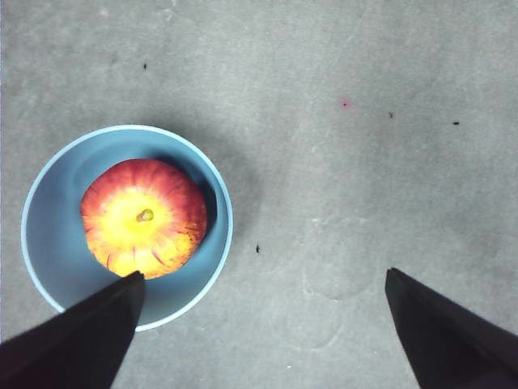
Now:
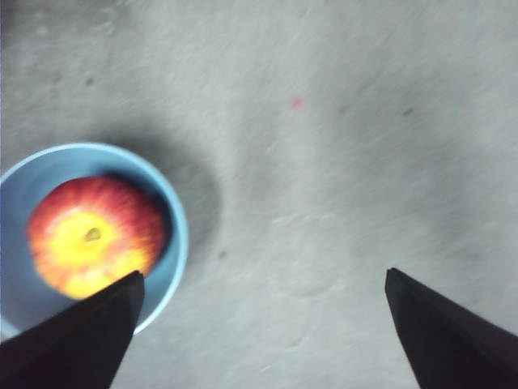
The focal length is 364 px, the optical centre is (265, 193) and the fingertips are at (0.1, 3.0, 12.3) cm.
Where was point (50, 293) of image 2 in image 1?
[99, 269]
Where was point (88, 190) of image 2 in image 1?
[145, 172]
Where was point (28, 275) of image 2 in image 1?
[79, 249]
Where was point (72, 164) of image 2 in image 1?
[127, 145]
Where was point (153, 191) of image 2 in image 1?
[200, 179]
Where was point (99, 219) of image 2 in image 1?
[153, 200]
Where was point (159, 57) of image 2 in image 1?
[215, 47]
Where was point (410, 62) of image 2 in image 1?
[465, 72]
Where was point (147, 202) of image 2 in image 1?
[196, 189]
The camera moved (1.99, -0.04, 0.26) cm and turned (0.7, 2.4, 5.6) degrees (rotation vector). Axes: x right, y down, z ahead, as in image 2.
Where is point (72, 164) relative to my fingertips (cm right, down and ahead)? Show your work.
Same point in image 1: (127, 145)
Lens distortion: small
With the camera's turn undone = (127, 145) rotated by (-0.7, -2.4, -5.6) degrees = (106, 163)
Parallax in x = 106 - 72 = 34 px
Pixels from centre = 106 - 265 = -159 px
Depth = (focal length * move right - pixels from centre * move ahead) / parallax = (364 * 1.99 - (-159) * 0.26) / 34 = (724.36 - (-41.34)) / 34 = 765.7 / 34 = 22.5 cm
Right of the camera: about -11.8 cm
Down from the camera: about -1.7 cm
From the fingertips = (right, down, depth) - fingertips = (-11.8, -1.7, 22.5) - (0.1, 3.0, 12.3) = (-11.9, -4.7, 10.2) cm
If I closed now, would that point be between the fingertips? no
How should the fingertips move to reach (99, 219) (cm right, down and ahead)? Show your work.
Same point in image 1: (153, 200)
Lens distortion: small
With the camera's turn undone = (153, 200) rotated by (-0.7, -2.4, -5.6) degrees = (138, 216)
Parallax in x = 138 - 99 = 39 px
Pixels from centre = 138 - 265 = -127 px
Depth = (focal length * move right - pixels from centre * move ahead) / parallax = (364 * 1.99 - (-127) * 0.26) / 39 = (724.36 - (-33.02)) / 39 = 757.38 / 39 = 19.4 cm
Right of the camera = (x - centre x) * depth / focal length = (99 - 265) * 19.4 / 364 = -8.8 cm
Down from the camera = (y - centre y) * depth / focal length = (219 - 193) * 19.4 / 364 = 1.4 cm
From the fingertips = (right, down, depth) - fingertips = (-8.8, 1.4, 19.4) - (0.1, 3.0, 12.3) = (-8.9, -1.6, 7.1) cm
If I closed now, would that point be between the fingertips? no
